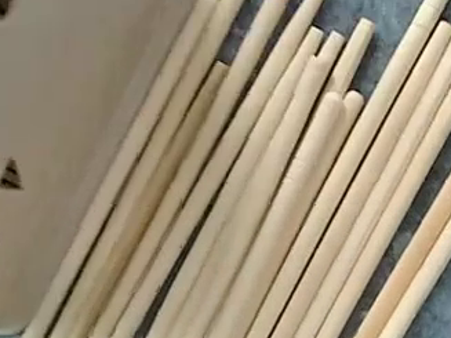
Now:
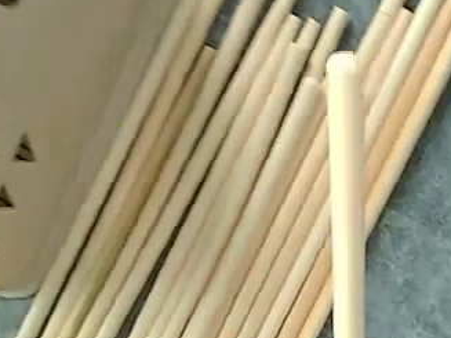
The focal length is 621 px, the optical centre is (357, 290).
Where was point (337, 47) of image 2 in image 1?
[359, 61]
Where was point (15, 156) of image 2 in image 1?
[0, 183]
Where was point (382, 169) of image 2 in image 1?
[414, 191]
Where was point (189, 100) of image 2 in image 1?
[195, 115]
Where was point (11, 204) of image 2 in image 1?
out of view
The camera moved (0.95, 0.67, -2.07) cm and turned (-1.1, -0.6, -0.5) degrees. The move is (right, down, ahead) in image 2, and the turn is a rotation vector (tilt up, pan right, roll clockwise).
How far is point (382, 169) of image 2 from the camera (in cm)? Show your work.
In image 1: (414, 191)
Lens distortion: small
Corrected for the turn = (414, 191) rotated by (1.1, 0.6, 0.5) degrees = (422, 179)
Parallax in x = 422 − 382 = 40 px
Pixels from centre = 422 − 357 = 65 px
Depth = (focal length × move right − pixels from centre × move ahead) / parallax = (621 × 0.95 − 65 × (-2.07)) / 40 = (589.95 − (-134.55)) / 40 = 724.5 / 40 = 18.1 cm
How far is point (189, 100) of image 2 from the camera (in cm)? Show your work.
In image 1: (195, 115)
Lens distortion: small
Corrected for the turn = (195, 115) rotated by (1.1, 0.6, 0.5) degrees = (203, 101)
Parallax in x = 203 − 189 = 14 px
Pixels from centre = 203 − 357 = -154 px
Depth = (focal length × move right − pixels from centre × move ahead) / parallax = (621 × 0.95 − (-154) × (-2.07)) / 14 = (589.95 − 318.78) / 14 = 271.17 / 14 = 19.4 cm
